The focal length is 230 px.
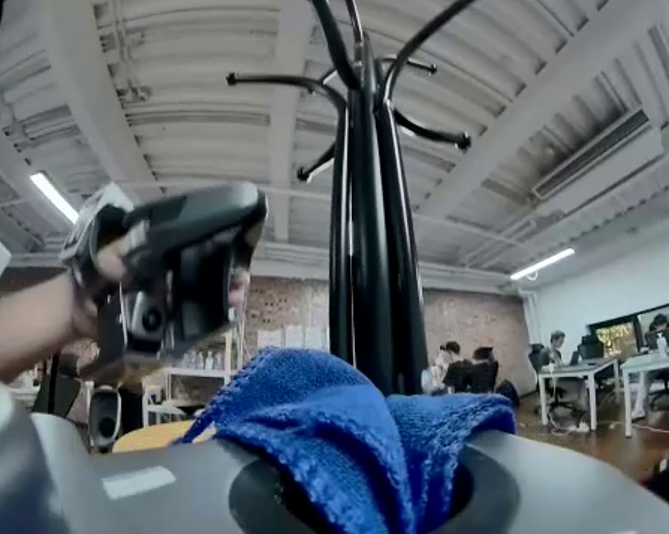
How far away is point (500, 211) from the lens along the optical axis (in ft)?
9.058

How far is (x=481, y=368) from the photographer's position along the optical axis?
2.052 m

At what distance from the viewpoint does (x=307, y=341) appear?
325.8cm

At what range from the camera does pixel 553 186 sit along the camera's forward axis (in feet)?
5.687

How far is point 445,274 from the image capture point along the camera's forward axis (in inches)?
154.13

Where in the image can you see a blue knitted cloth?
(340, 437)

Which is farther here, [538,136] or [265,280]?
[265,280]

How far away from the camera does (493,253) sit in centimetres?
334.0

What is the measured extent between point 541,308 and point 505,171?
12.153ft

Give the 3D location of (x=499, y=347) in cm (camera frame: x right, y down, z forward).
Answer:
(345.3, 166.8, 376.1)

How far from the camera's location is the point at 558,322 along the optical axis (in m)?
3.222

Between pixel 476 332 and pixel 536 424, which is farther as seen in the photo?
pixel 476 332

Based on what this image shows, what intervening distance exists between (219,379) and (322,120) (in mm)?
3281

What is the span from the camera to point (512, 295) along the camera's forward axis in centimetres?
443.2

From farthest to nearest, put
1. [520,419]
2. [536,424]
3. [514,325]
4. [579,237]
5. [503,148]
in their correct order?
[514,325] > [579,237] > [520,419] > [536,424] > [503,148]

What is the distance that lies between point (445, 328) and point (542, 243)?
2626 millimetres

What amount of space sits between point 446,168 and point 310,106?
154.7 cm

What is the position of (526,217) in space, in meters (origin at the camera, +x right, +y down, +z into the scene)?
(2.484, -0.750, 2.333)
